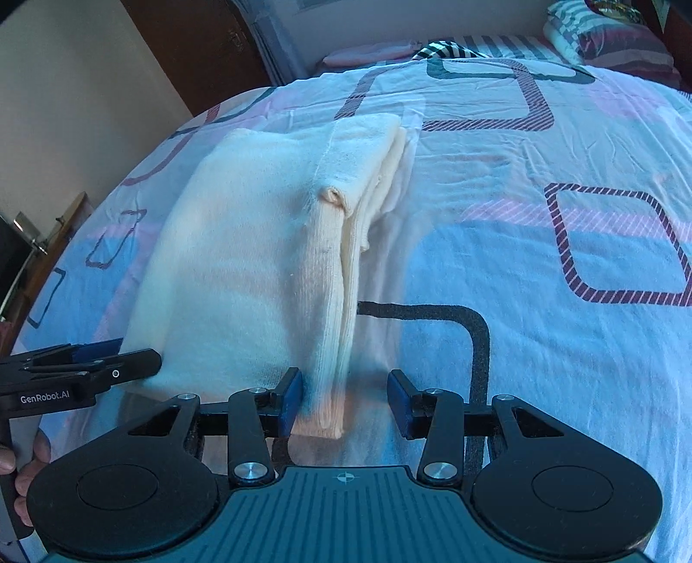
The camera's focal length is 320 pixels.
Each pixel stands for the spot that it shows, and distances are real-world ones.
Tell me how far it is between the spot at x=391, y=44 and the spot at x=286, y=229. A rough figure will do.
roughly 1.72 m

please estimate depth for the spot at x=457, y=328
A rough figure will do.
I'd estimate 0.16 m.

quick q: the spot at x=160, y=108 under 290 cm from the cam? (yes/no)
yes

